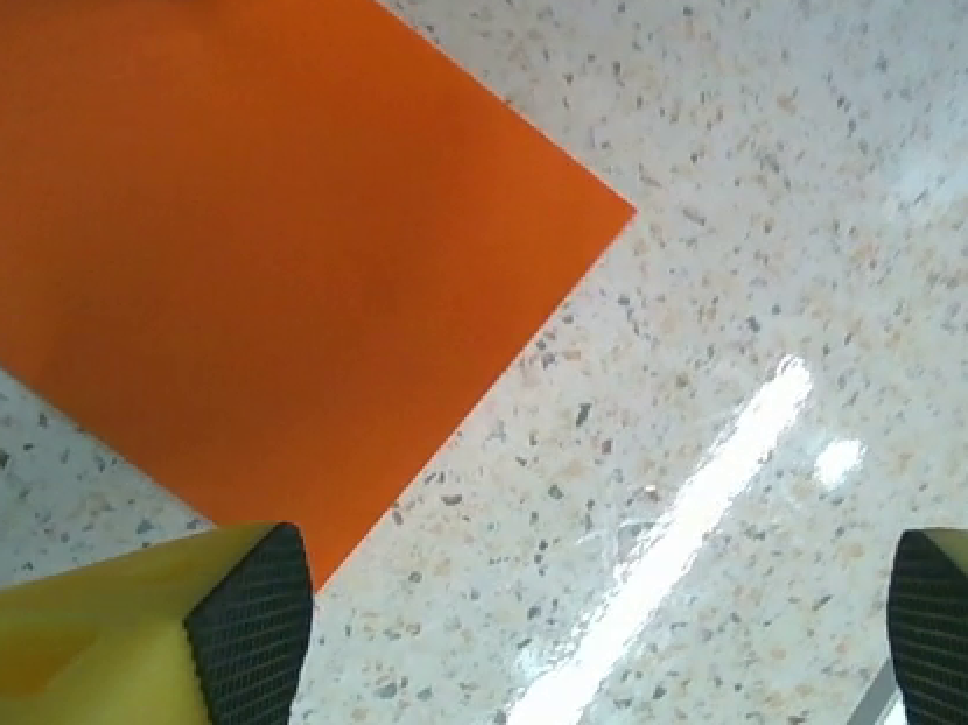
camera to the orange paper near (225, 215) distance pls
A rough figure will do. 0.19 metres
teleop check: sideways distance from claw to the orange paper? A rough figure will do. 0.08 metres to the left
